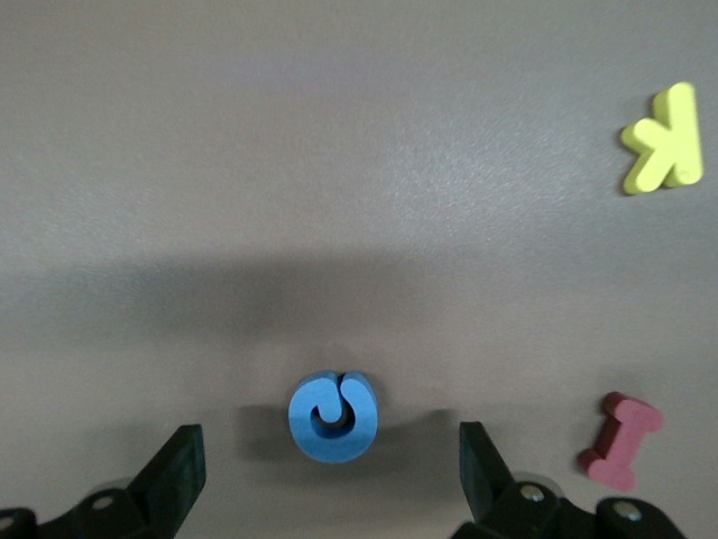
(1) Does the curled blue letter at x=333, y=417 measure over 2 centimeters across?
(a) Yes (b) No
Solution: a
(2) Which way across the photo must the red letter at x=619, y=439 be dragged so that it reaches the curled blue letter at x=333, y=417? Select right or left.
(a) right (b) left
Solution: b
